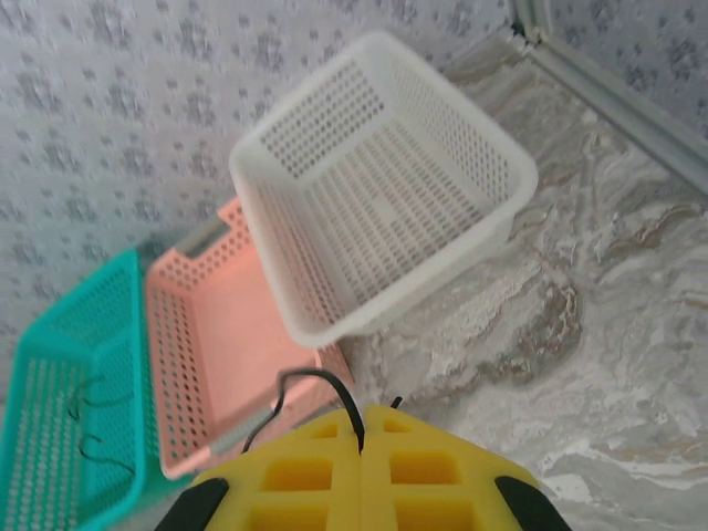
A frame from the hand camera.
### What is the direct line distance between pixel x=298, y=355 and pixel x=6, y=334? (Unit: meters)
They're about 0.578 meters apart.

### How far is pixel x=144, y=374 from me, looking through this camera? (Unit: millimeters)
Looks like 490 millimeters.

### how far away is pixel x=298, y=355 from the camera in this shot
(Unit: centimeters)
About 51.5 centimeters.

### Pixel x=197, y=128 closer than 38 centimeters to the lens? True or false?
False.

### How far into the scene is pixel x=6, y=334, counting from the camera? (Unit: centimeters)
About 73.6 centimeters from the camera.

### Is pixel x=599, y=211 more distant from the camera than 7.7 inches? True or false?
True.

